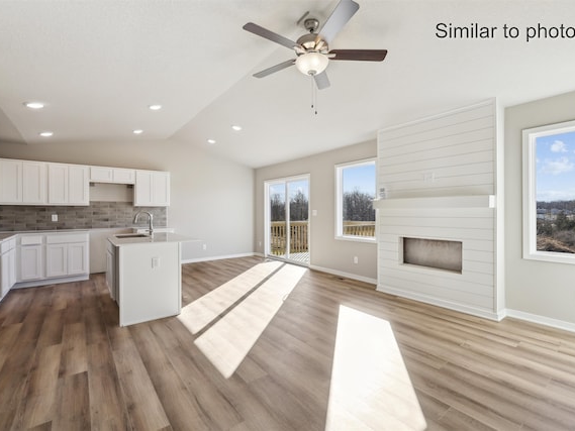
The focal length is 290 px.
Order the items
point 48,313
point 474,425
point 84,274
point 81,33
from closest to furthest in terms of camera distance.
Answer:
point 474,425 < point 81,33 < point 48,313 < point 84,274

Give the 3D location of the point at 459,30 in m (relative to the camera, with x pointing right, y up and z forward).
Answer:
(1.47, 1.58, 2.46)

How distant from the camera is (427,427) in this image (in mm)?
1710

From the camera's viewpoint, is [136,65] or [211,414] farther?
[136,65]

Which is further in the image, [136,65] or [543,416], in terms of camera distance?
[136,65]

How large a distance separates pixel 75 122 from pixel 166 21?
309 centimetres

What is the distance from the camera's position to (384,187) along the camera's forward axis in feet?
14.8

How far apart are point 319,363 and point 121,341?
76.5 inches

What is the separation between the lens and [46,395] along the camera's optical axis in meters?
2.05

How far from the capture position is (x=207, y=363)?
2446mm

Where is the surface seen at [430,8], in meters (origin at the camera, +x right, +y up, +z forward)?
(1.13, 1.63, 2.27)

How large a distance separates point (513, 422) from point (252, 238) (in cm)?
692

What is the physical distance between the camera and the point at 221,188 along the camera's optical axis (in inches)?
302

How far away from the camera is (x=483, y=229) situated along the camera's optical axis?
3445mm

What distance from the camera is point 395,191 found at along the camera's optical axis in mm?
4361

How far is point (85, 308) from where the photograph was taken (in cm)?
389

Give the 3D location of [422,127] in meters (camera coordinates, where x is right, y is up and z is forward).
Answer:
(1.88, 1.22, 4.00)

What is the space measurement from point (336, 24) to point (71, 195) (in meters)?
5.59

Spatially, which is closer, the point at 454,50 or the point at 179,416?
the point at 179,416

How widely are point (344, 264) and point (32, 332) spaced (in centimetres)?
449

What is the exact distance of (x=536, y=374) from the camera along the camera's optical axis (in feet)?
7.32

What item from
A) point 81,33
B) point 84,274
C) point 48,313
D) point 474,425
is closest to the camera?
point 474,425

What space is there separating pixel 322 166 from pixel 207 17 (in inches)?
160
